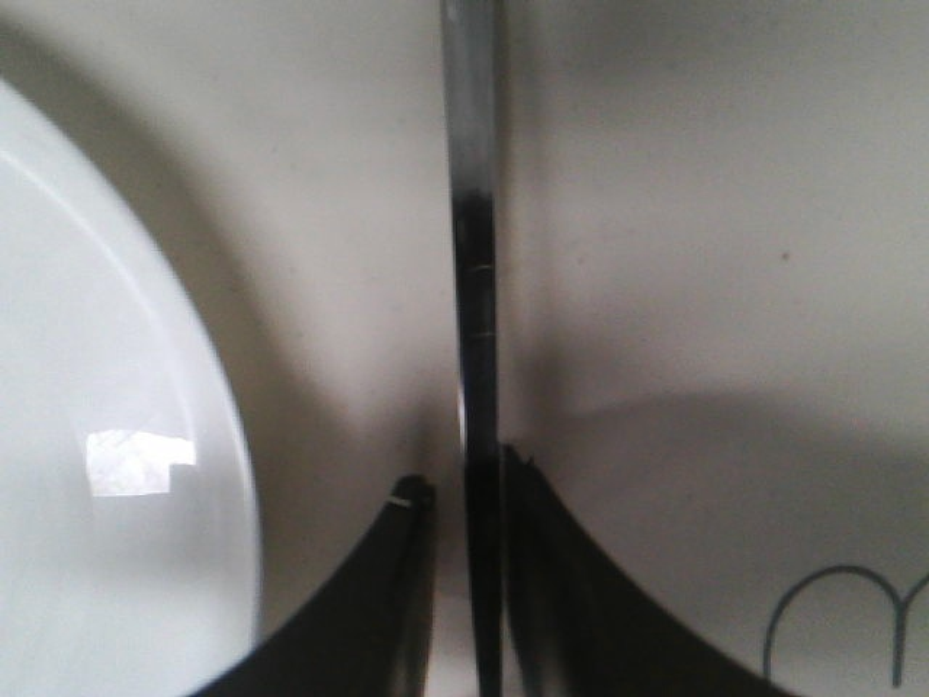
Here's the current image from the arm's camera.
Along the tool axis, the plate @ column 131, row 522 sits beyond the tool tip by 0.6 cm.
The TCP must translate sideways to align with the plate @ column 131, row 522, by 6.0 cm left.
